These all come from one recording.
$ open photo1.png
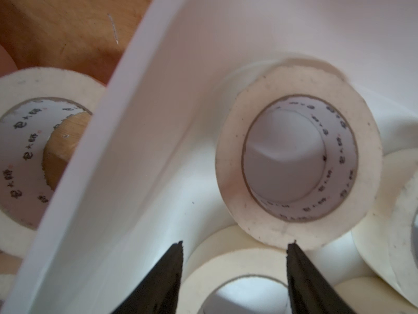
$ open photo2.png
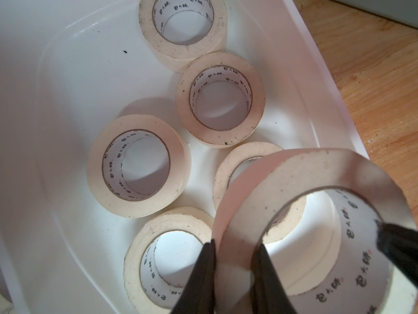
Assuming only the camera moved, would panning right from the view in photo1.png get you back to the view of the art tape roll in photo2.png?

yes

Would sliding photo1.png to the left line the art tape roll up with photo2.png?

yes

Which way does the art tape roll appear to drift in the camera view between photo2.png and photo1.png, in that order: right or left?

right

